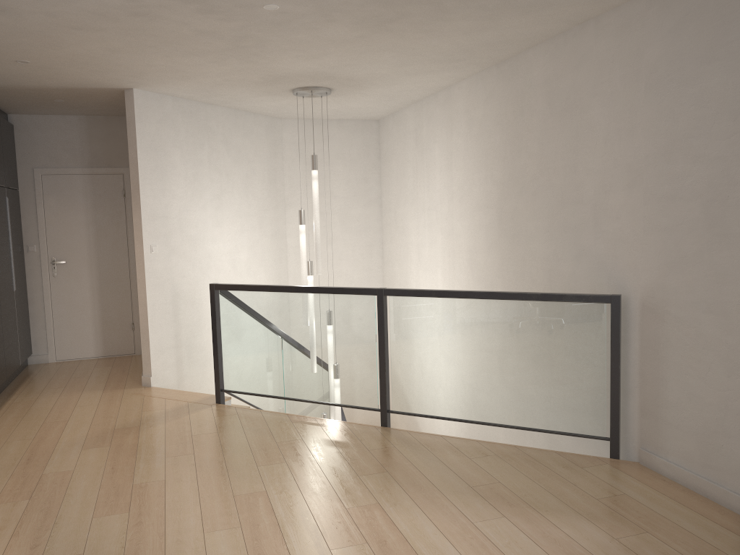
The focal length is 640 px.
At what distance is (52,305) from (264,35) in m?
4.47

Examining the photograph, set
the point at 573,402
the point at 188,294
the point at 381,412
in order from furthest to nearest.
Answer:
the point at 188,294 > the point at 381,412 > the point at 573,402

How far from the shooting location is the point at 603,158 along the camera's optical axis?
3.98m

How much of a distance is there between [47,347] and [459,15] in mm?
5736

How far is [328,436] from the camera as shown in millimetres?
4438

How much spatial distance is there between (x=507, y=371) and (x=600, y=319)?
681mm

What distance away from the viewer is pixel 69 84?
215 inches

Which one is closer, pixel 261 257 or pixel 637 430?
pixel 637 430

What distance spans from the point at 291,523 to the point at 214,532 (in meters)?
0.37

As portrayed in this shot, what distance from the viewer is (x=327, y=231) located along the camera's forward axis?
7942 mm

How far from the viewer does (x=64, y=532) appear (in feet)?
10.4

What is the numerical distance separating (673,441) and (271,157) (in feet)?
17.6

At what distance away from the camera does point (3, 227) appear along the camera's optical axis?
6.14 m

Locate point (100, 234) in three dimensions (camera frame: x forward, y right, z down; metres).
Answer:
(7.16, -3.01, -0.48)

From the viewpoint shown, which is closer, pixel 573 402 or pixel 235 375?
pixel 573 402

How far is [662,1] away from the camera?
11.3ft

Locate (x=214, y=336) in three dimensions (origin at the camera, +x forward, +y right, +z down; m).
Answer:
(5.26, -1.27, 0.48)

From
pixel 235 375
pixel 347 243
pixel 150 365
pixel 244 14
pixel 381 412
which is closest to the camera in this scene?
pixel 244 14

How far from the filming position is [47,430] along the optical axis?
4764 mm

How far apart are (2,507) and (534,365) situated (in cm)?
318

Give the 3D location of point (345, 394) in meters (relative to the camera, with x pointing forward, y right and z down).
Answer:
(4.76, -0.18, 0.87)

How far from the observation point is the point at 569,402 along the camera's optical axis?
401 centimetres

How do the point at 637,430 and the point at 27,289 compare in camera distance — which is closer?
the point at 637,430
